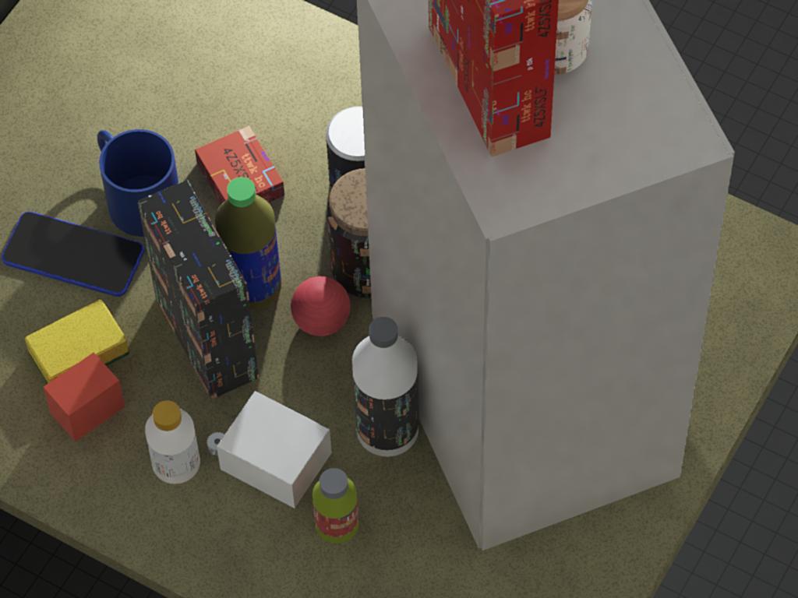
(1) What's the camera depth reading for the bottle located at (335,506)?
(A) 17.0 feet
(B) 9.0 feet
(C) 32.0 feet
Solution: B
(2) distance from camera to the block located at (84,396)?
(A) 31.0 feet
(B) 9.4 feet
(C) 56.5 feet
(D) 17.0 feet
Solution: B
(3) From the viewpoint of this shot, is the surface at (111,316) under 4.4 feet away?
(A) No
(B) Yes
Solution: A
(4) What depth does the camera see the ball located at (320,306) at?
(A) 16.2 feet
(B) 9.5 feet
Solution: B
